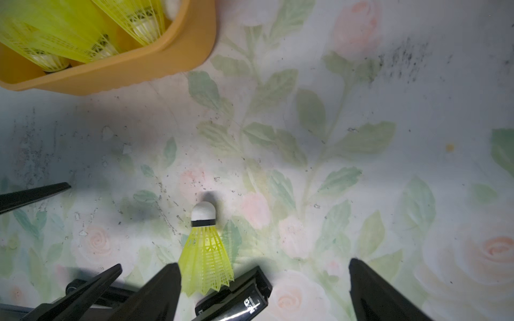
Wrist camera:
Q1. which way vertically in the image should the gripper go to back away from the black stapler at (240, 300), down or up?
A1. up

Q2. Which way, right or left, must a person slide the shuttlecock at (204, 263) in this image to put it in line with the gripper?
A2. right

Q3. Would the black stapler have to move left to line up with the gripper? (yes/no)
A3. no

